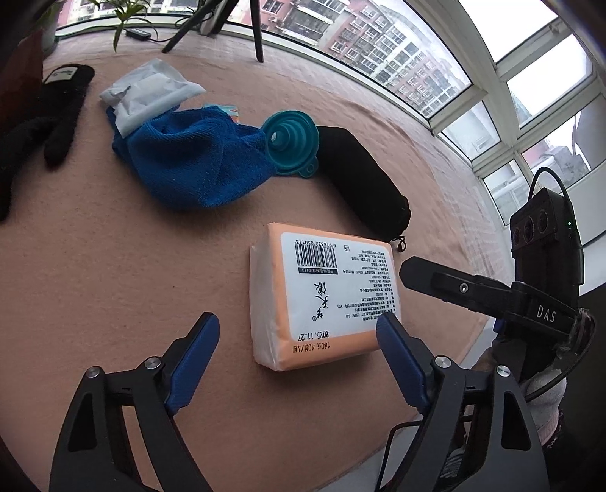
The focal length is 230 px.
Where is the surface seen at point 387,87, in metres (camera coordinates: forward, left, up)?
(0.589, -0.290, 0.543)

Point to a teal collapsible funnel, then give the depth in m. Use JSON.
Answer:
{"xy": [290, 142], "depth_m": 0.208}

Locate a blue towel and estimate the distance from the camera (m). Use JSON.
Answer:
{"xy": [197, 163], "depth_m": 0.130}

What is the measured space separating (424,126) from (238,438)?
1042 millimetres

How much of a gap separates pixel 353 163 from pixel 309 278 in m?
0.169

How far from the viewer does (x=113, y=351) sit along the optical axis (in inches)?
3.80

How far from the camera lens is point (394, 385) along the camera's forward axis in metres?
0.190

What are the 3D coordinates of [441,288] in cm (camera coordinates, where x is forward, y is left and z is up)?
(11.2, -7.9, -2.1)

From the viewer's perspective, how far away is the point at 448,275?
0.109m

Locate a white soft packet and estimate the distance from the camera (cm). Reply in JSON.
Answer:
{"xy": [148, 91], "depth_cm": 12.0}

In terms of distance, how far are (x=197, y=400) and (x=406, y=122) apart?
31.73 inches

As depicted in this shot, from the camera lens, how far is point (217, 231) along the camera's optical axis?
0.163m

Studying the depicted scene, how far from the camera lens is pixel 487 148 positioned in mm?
1001

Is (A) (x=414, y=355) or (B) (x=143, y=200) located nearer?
(A) (x=414, y=355)

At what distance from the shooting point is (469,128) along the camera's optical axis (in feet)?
2.712

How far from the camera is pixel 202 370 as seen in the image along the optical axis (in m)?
0.087

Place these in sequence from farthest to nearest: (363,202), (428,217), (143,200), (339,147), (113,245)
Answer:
(428,217) > (339,147) > (363,202) > (143,200) > (113,245)

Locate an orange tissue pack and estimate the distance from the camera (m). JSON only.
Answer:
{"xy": [322, 291], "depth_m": 0.133}

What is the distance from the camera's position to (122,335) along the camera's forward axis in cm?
10.4

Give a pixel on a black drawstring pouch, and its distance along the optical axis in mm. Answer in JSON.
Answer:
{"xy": [364, 182], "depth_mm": 235}

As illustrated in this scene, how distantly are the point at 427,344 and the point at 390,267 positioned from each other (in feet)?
0.480

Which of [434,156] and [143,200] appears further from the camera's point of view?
[434,156]
